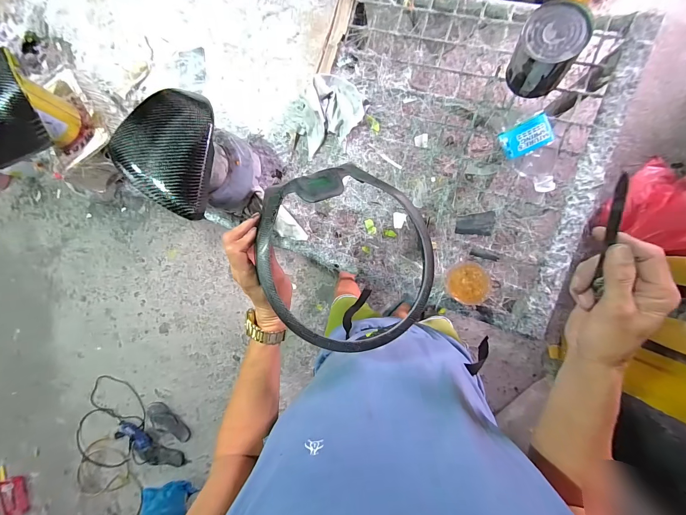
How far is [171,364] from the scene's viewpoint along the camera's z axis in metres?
1.58

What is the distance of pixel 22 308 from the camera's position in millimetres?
1696

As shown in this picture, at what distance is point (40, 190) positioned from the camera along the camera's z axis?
1.66 meters

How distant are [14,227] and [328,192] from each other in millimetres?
2235

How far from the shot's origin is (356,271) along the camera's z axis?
0.67 metres

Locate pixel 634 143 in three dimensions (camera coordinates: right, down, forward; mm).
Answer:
(1165, -457, 1221)

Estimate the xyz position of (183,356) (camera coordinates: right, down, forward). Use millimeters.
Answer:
(-814, 503, 1560)

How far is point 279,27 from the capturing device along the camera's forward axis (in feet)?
2.29

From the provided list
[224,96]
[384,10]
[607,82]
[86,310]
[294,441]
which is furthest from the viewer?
[86,310]

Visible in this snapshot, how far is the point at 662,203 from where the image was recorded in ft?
3.37

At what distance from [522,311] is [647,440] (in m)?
0.78

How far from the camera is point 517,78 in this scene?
55.5 cm

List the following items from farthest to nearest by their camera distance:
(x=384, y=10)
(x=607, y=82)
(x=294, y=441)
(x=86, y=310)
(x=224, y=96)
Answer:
(x=86, y=310), (x=224, y=96), (x=384, y=10), (x=607, y=82), (x=294, y=441)

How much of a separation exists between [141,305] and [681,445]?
2117 mm

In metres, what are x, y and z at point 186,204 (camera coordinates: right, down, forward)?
(-0.255, -0.086, 0.497)

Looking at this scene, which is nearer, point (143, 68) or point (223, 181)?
point (223, 181)

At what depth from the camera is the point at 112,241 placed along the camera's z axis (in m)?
1.62

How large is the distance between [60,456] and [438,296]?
2268 mm

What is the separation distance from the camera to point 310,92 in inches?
25.71

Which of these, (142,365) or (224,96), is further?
(142,365)

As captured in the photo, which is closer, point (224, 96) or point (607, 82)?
point (607, 82)

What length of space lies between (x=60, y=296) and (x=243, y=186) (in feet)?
5.59

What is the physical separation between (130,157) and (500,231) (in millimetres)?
670
